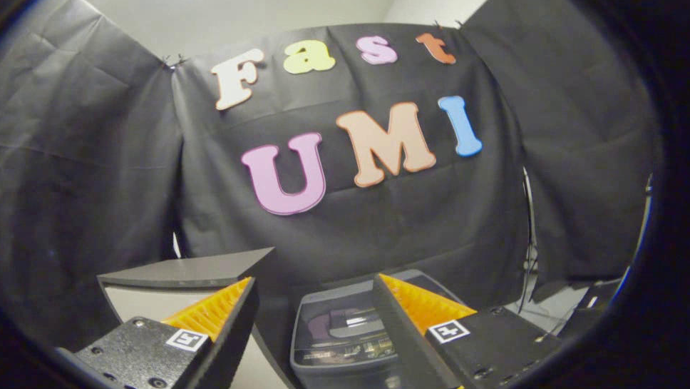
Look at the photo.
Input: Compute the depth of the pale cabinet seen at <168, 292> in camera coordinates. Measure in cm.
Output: The pale cabinet seen at <168, 292> sits about 27.8 cm away.
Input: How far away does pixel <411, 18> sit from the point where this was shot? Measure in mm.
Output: Roughly 1565 mm from the viewpoint.
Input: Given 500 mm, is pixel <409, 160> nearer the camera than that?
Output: No.
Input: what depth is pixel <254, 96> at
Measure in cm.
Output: Its depth is about 81.4 cm.
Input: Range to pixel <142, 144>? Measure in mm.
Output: Maybe 552 mm.
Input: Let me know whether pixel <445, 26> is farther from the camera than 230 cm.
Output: No.
